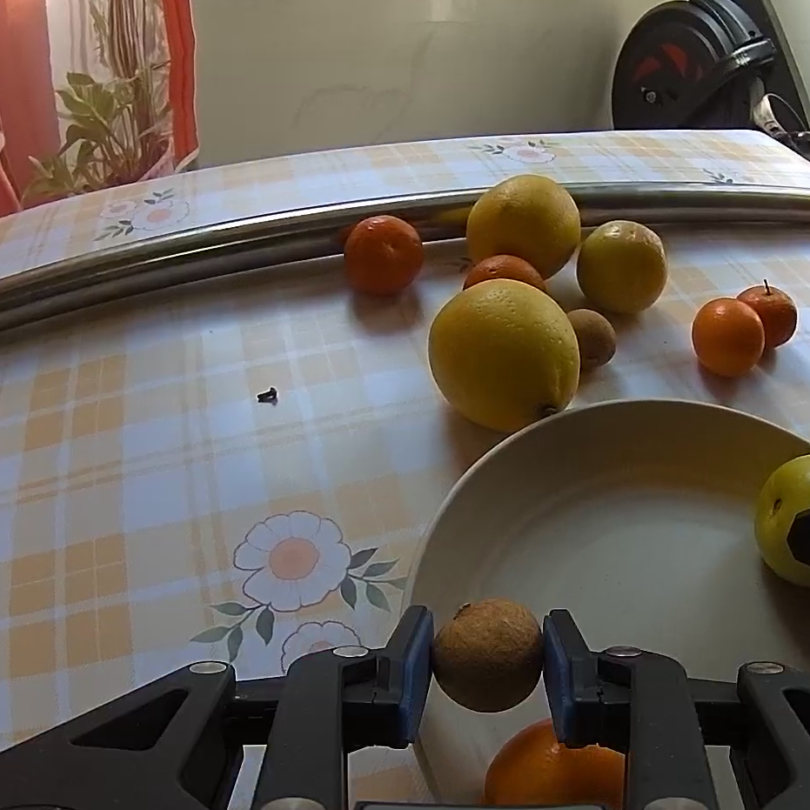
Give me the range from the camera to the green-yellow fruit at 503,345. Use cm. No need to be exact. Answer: That's 22 cm.
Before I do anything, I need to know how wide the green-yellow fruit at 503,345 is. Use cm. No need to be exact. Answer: It measures about 5 cm.
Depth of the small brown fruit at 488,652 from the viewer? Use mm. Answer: Somewhere near 133 mm.
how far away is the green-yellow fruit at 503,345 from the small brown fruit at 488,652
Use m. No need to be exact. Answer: 0.12 m or so.
